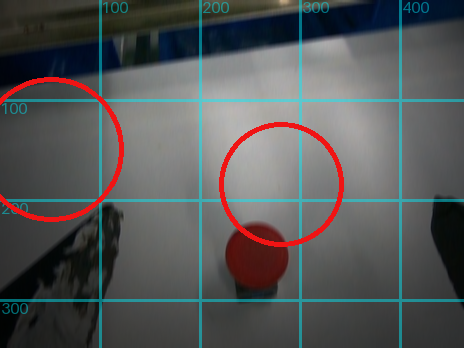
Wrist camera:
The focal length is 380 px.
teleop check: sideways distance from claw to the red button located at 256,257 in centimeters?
Left 0.3 cm

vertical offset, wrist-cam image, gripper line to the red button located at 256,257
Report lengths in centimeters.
Down 11.0 cm

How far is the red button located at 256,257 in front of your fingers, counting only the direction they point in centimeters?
8.1 cm

